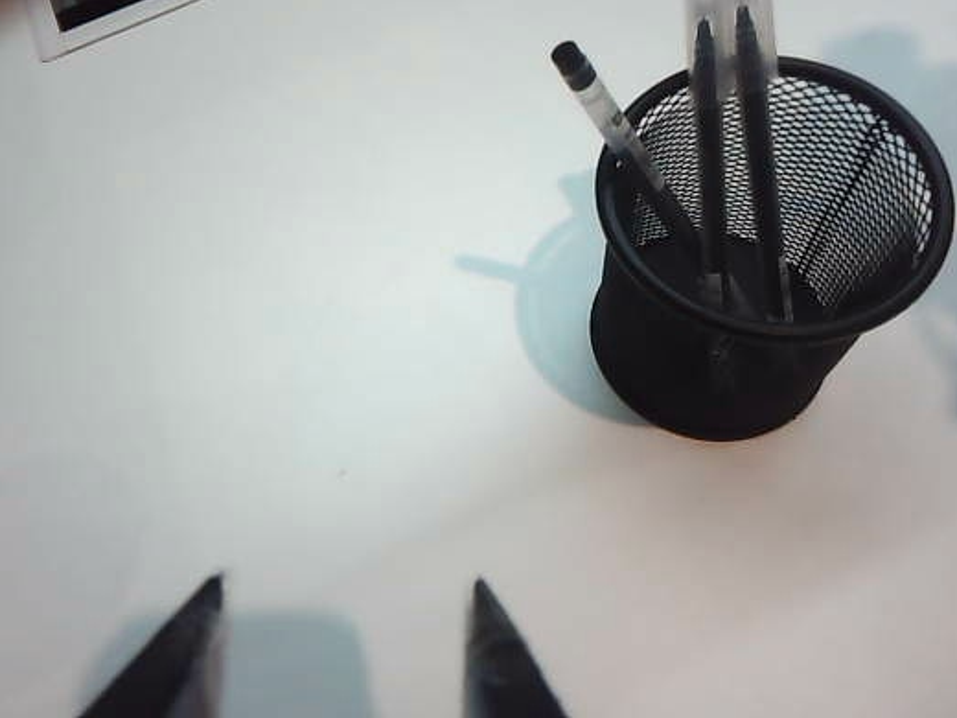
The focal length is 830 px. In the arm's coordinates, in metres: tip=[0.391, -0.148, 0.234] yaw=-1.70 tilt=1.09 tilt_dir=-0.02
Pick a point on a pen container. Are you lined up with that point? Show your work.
Pen container: pixel (772, 249)
Spot straight below the gripper: below the picture
Offset right in the picture ≈ 0.090 m
Offset up in the picture ≈ 0.126 m
Picture right, in the arm's axes = (cos(yaw), sin(yaw)) = (cos(-1.70), sin(-1.70)) = (-0.129, -0.992)
Picture up, in the arm's axes = (-sin(yaw), cos(yaw)) = (0.992, -0.129)
Move = offset right × picture right + offset up × picture up = 0.090 × (-0.129, -0.992) + 0.126 × (0.992, -0.129) = (0.113, -0.106) m
New position = tip + move = (0.391, -0.148) + (0.113, -0.106) = (0.504, -0.254) m
Length of the move = √(0.113² + (-0.106)²) = 0.155 m
Lined up (within 0.02 m)? 0.155 ≥ 0.02, so no
